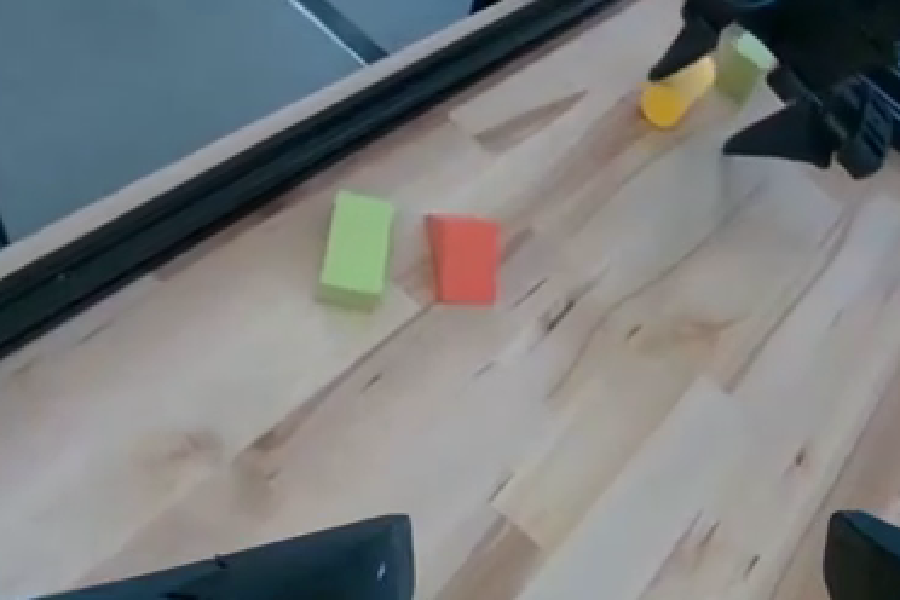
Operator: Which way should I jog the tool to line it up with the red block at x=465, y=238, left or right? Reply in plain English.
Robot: Aligning the TCP with the red block at x=465, y=238 requires a shift to the left.
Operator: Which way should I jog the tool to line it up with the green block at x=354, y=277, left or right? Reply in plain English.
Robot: Aligning the TCP with the green block at x=354, y=277 requires a shift to the left.
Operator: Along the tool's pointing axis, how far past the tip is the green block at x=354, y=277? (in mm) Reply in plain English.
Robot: Ignoring sideways offset, the green block at x=354, y=277 is ahead of the fingertips along the gripper's axis by 286 mm.
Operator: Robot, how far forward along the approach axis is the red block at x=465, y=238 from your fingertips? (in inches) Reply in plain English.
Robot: The fingertips would draw level with the red block at x=465, y=238 after a forward move of 12.8 in.
